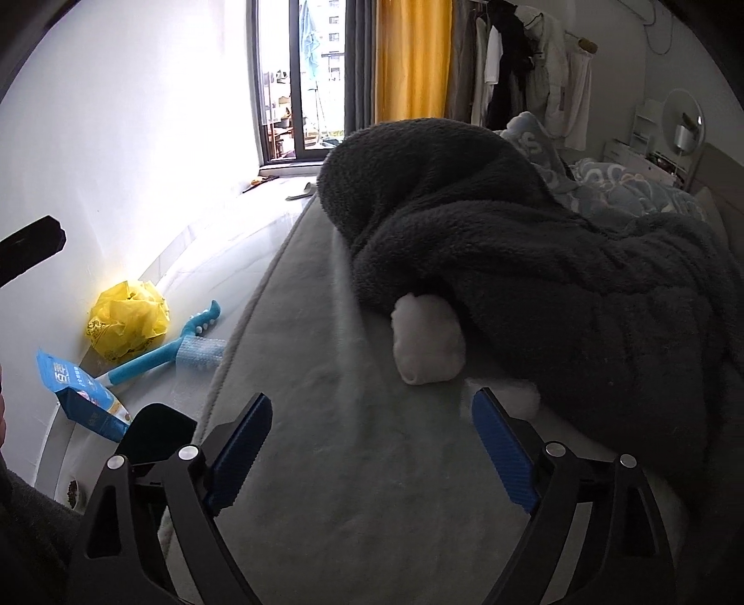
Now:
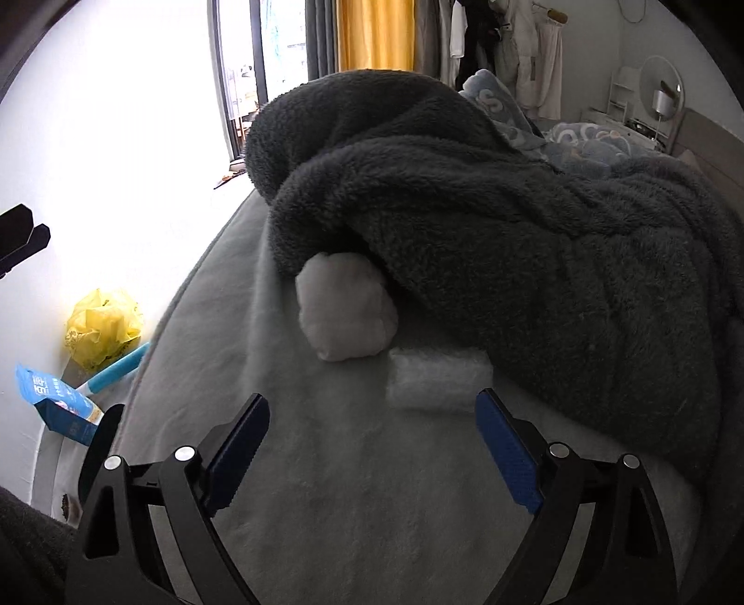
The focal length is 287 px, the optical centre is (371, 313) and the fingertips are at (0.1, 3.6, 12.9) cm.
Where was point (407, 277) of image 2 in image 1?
[487, 324]
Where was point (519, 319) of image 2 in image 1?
[561, 360]
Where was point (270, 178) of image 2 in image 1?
[351, 211]
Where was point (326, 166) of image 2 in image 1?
[432, 225]
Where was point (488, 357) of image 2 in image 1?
[537, 387]
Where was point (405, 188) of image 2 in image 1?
[496, 256]
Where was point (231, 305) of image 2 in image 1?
[314, 328]
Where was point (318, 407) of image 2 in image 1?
[405, 422]
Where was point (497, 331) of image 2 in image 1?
[545, 368]
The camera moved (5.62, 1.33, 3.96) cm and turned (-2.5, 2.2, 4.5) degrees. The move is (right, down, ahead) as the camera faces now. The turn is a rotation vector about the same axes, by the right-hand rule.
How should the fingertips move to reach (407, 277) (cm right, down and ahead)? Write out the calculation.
In image 1: (487, 324)
Lens distortion: too large to triangulate
Depth by eye ≈ 15.8 cm
Right of the camera = (x - centre x) · depth / focal length = (407 - 371) · 15.8 / 287 = 2.0 cm
Down from the camera = (y - centre y) · depth / focal length = (277 - 313) · 15.8 / 287 = -2.0 cm
Offset = (right, down, depth) - fingertips = (2.0, -2.0, 15.8) - (0.1, 3.6, 12.9) = (1.9, -5.6, 2.9) cm
Between the fingers? no
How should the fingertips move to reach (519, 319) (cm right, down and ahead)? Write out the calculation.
In image 1: (561, 360)
Lens distortion: too large to triangulate
Depth by eye ≈ 14.5 cm
Right of the camera ≈ 8.3 cm
Down from the camera ≈ 0.3 cm
Offset = (right, down, depth) - fingertips = (8.3, 0.3, 14.5) - (0.1, 3.6, 12.9) = (8.2, -3.3, 1.6) cm
Between the fingers? no
